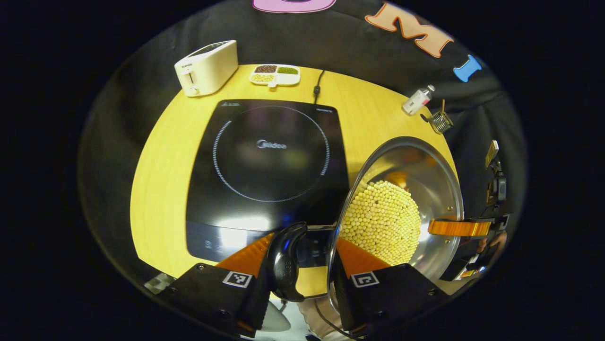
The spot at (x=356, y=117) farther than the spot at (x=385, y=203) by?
19.6cm
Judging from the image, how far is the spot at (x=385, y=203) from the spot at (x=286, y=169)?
15.9cm
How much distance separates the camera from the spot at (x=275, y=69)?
39.0cm
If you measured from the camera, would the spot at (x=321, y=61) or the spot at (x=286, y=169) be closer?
the spot at (x=286, y=169)
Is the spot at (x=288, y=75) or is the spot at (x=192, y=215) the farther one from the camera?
the spot at (x=288, y=75)
